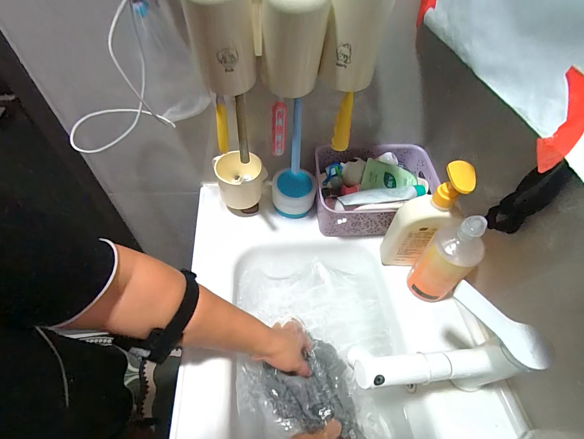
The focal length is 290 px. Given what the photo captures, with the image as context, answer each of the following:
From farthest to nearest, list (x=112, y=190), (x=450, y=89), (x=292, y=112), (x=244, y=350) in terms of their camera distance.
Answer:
1. (x=112, y=190)
2. (x=450, y=89)
3. (x=244, y=350)
4. (x=292, y=112)

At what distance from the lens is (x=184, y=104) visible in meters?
0.453

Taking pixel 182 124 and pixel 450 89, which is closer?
pixel 182 124

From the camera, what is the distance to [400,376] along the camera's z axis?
0.310 meters

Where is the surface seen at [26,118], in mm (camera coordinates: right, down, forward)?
(-446, -170, 480)

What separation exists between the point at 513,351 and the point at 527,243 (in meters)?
0.220

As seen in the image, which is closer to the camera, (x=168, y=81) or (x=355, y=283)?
(x=168, y=81)

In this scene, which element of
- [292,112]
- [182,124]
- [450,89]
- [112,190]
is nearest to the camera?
[292,112]

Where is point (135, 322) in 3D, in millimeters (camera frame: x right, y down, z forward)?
(-162, 107, 296)

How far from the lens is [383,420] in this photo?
458 millimetres

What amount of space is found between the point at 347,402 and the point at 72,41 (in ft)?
2.198

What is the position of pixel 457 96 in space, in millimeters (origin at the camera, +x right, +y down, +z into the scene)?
(305, -226, 525)

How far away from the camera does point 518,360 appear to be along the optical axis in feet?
0.965

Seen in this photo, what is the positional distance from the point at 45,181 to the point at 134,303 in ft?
1.436

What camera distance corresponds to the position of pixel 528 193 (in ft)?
1.209

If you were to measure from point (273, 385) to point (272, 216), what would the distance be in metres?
0.303

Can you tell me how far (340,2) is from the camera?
0.864 feet

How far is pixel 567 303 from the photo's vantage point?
1.363 feet

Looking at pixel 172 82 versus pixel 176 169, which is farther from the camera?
pixel 176 169

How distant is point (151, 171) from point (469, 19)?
22.22 inches

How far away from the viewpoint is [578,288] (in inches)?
15.99

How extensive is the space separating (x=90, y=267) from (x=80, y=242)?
0.188ft

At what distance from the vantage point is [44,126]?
19.47 inches
